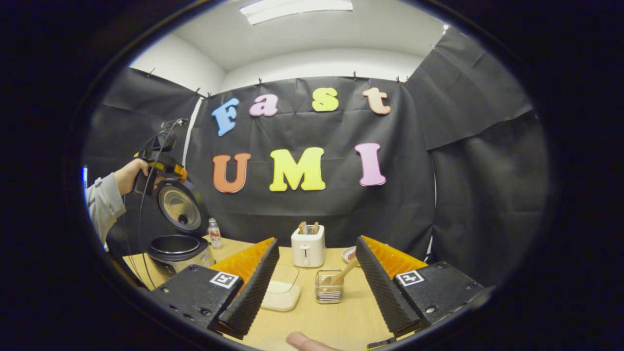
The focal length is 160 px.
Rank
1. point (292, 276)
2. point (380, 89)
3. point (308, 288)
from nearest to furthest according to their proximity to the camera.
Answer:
1. point (308, 288)
2. point (292, 276)
3. point (380, 89)

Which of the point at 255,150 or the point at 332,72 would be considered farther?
the point at 332,72

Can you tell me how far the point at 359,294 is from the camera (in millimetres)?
353

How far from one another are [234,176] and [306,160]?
518mm

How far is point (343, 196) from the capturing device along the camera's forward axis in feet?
3.078

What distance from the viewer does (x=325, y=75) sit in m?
1.152

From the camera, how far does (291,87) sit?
106.4 cm

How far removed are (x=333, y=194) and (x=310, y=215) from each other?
0.662 ft

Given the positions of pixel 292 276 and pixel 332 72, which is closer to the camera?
pixel 292 276

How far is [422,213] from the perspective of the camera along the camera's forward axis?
0.854m

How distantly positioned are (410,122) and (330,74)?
873 millimetres

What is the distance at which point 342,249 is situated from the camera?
74.5 cm

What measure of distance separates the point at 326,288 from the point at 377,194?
72.6 centimetres

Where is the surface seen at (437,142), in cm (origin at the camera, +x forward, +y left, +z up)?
(74.8, -79.3, 26.8)

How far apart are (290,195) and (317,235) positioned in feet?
1.427

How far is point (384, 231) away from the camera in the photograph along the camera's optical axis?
88.9 cm

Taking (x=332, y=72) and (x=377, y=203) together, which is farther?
(x=332, y=72)

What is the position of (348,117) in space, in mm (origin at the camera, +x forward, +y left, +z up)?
(1005, -241, 490)

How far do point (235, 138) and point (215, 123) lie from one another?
307 millimetres

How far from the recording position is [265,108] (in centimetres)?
105.1

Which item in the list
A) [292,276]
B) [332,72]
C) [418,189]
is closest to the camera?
[292,276]

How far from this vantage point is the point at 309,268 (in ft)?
1.846

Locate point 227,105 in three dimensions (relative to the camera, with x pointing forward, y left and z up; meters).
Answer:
(1.080, 0.753, 0.729)
